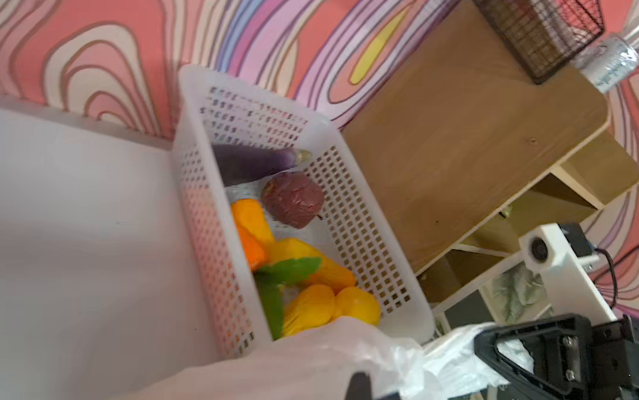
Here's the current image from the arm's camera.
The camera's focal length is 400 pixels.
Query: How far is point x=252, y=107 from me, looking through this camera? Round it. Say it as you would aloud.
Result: Fifty-five centimetres.
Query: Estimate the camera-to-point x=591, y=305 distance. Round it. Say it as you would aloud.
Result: Twenty-nine centimetres.
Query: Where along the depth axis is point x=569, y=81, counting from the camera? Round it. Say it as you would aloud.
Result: Forty-two centimetres.
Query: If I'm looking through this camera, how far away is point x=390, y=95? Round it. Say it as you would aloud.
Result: Sixty-one centimetres.
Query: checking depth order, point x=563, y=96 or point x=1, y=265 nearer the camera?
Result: Point x=1, y=265.
